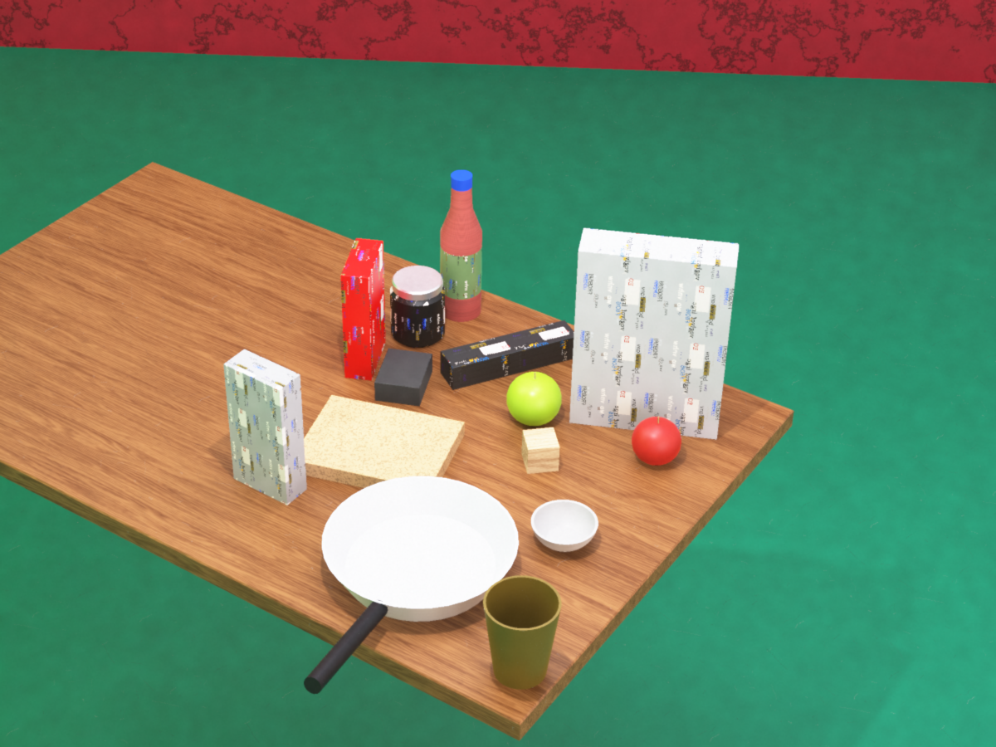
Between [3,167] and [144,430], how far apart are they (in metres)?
2.36

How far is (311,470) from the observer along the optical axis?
2381 mm

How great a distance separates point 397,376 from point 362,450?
0.16m

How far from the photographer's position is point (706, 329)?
7.745ft

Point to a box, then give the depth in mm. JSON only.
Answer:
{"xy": [363, 309], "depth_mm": 2486}

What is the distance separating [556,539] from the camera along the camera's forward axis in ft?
7.53

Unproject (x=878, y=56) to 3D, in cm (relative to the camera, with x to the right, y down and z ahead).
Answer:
(105.0, -87.6, 502.8)

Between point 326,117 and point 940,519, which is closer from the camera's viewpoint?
point 940,519

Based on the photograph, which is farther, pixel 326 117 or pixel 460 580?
pixel 326 117

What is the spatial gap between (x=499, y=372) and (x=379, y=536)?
37.1cm

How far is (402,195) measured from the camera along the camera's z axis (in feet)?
14.86

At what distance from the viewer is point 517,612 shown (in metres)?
2.11

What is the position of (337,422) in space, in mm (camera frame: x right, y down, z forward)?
(-215, 65, 2445)

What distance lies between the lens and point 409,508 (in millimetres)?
2324

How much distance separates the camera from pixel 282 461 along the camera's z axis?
229.9 cm

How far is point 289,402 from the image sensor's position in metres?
2.26

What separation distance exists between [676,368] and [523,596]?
0.45 m

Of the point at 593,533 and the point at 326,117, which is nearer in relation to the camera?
the point at 593,533

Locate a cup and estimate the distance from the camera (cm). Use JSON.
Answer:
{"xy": [521, 646], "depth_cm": 203.8}
